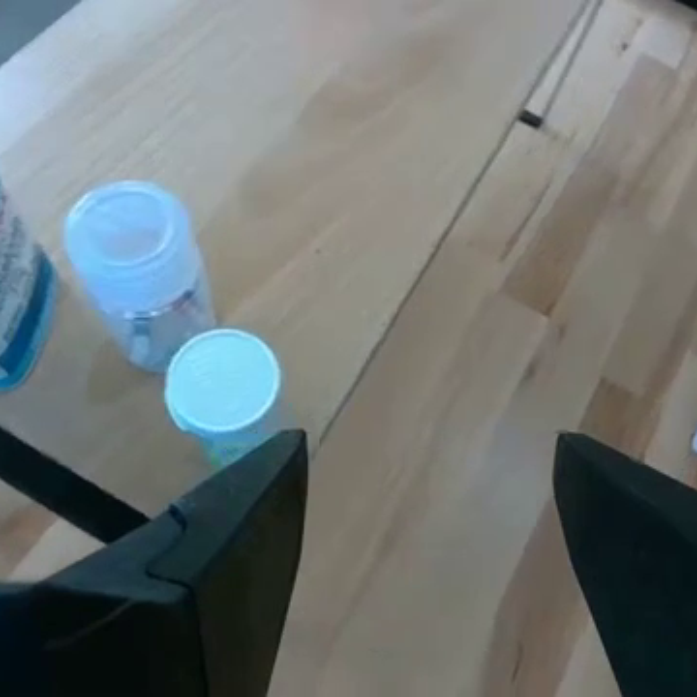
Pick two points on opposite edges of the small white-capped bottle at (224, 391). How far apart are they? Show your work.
Physical span ≈ 2.8 cm
Opposite edges: (175, 424), (276, 357)
Span in the image = √((276 − 175)² + (424 − 357)²) = 121 px
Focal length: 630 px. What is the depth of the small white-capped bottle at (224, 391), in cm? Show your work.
Distance from the camera = focal length × physical span / span in the image = 630 × 2.8 / 121 = 14.6 cm
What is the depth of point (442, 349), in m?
0.390
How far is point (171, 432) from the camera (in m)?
0.201
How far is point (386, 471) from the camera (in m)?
0.353
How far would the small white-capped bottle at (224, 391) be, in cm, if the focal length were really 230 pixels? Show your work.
Distance from the camera = focal length × physical span / span in the image = 230 × 2.8 / 121 = 5.3 cm
